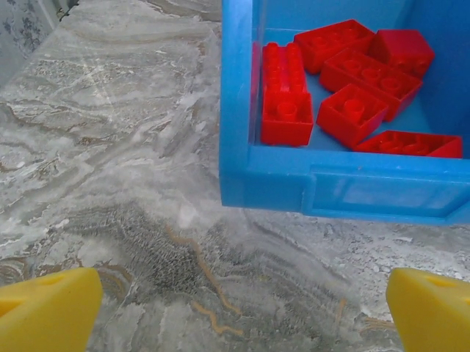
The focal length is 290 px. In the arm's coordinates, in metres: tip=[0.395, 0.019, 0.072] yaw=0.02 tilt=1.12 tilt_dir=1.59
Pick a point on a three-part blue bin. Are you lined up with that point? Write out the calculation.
Three-part blue bin: pixel (320, 179)
Where the gripper would land, going straight down: (242, 323)
Offset right in the picture: about 0.033 m
Offset up in the picture: about 0.046 m
Picture right, in the arm's axes = (cos(yaw), sin(yaw)) = (cos(0.02), sin(0.02)) = (1.000, 0.020)
Picture up, in the arm's axes = (-sin(yaw), cos(yaw)) = (-0.020, 1.000)
Move = offset right * picture right + offset up * picture up = 0.033 * (1.000, 0.020) + 0.046 * (-0.020, 1.000) = (0.032, 0.047) m
Target = tip + move = (0.395, 0.019) + (0.032, 0.047) = (0.427, 0.066) m
Length of the move = sqrt(0.032^2 + 0.047^2) = 0.057 m
Lined up (within 0.02 m)? 0.057 >= 0.02, so no
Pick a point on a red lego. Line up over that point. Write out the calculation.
Red lego: pixel (404, 49)
Where the gripper would land, going straight down: (242, 323)
Offset right in the picture: about 0.122 m
Offset up in the picture: about 0.178 m
Picture right, in the arm's axes = (cos(yaw), sin(yaw)) = (cos(0.02), sin(0.02)) = (1.000, 0.020)
Picture up, in the arm's axes = (-sin(yaw), cos(yaw)) = (-0.020, 1.000)
Move = offset right * picture right + offset up * picture up = 0.122 * (1.000, 0.020) + 0.178 * (-0.020, 1.000) = (0.118, 0.180) m
Target = tip + move = (0.395, 0.019) + (0.118, 0.180) = (0.513, 0.199) m
Length of the move = sqrt(0.118^2 + 0.180^2) = 0.215 m
Lined up before the move (within 0.02 m)? 0.215 >= 0.02, so no
